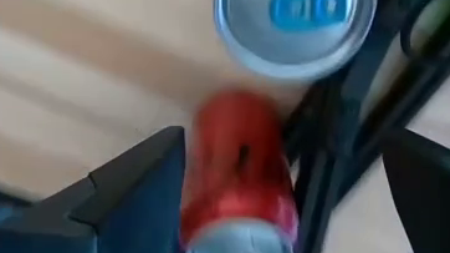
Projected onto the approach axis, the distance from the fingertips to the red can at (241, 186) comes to 7.9 centimetres.
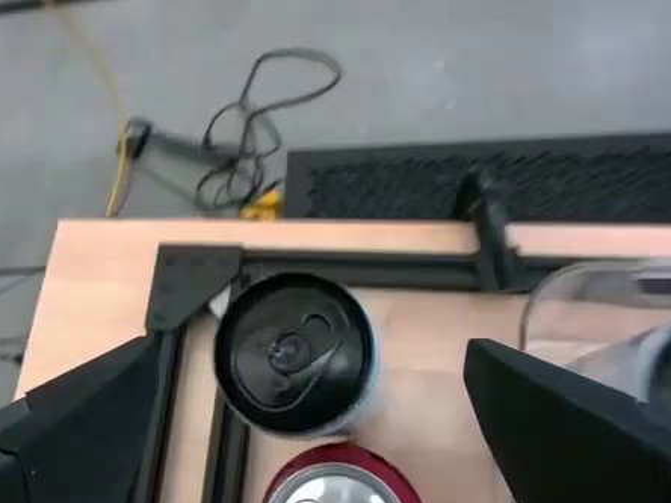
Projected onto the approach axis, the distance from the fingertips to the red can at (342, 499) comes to 4.1 centimetres.
